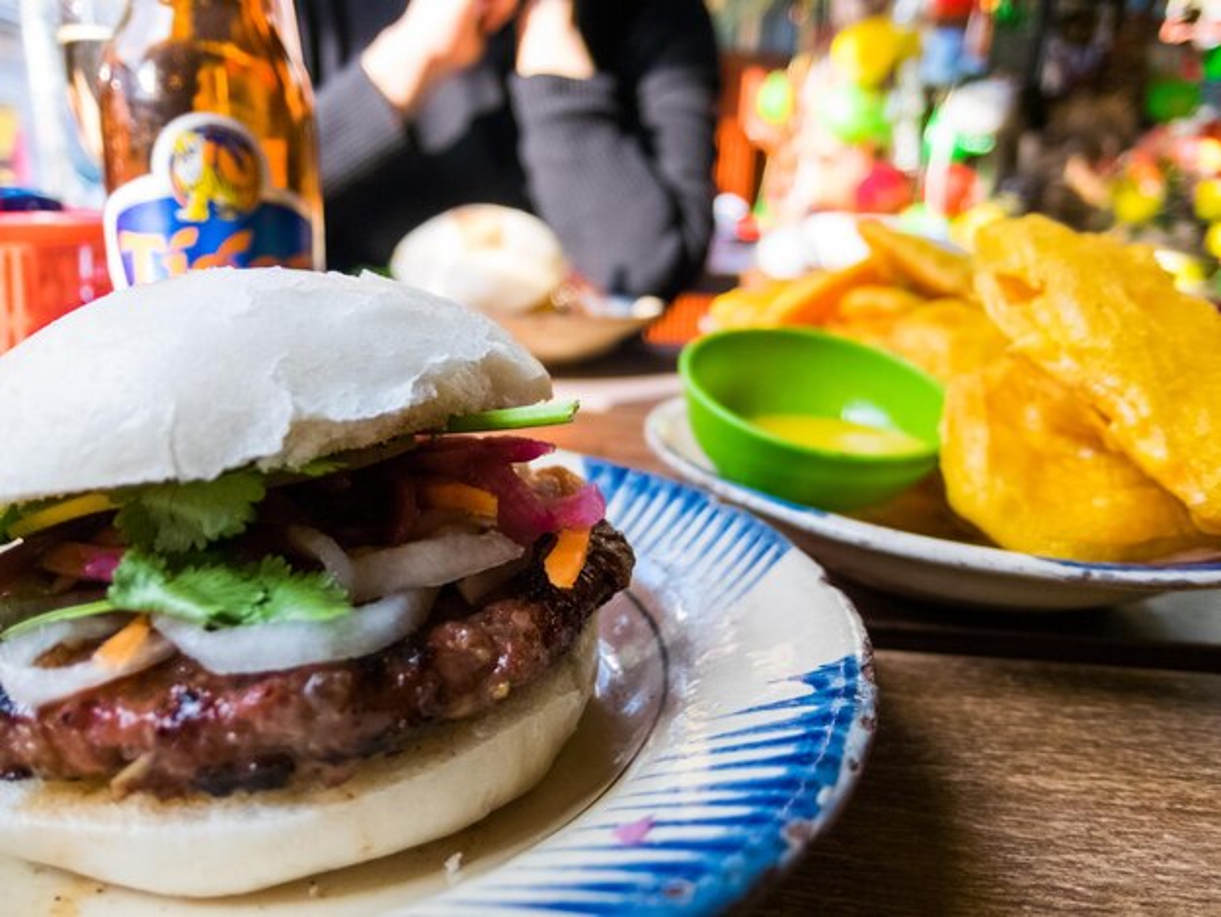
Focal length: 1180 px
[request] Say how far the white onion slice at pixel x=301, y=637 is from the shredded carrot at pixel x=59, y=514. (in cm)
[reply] It comes to 5.3 centimeters.
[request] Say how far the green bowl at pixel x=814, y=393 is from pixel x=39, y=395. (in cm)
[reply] It comes to 23.5 centimeters.
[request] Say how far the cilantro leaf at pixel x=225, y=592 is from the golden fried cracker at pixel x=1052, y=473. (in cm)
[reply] It comes to 20.0 centimeters.
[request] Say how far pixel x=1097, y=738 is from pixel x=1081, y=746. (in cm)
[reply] It comes to 0.6 centimeters.
